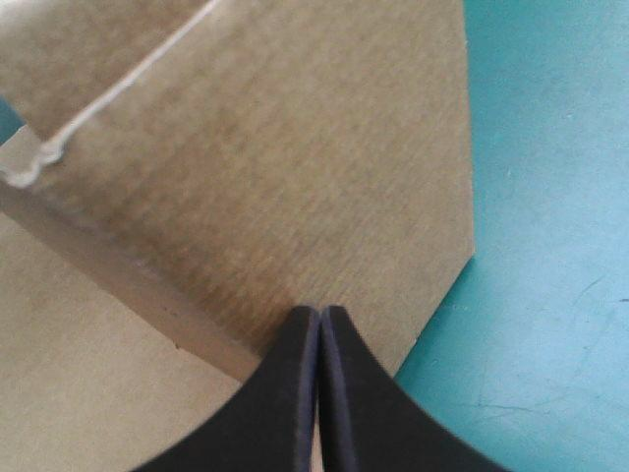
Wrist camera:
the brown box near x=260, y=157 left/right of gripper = left
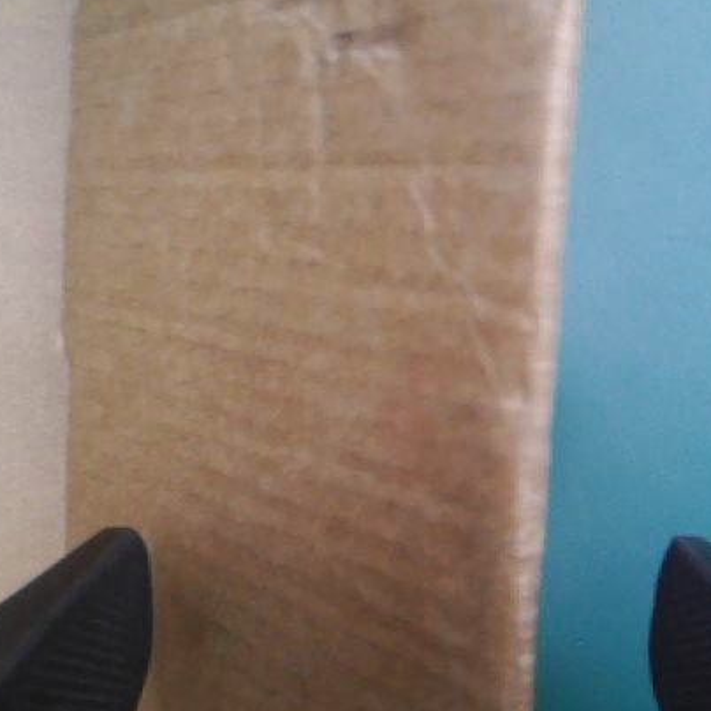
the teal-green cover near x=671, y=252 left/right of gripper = right
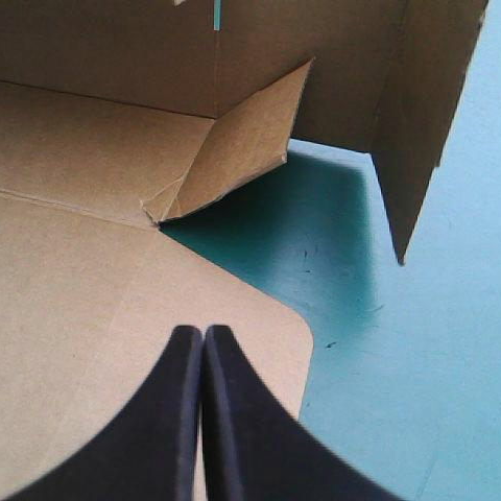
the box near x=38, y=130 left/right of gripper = left
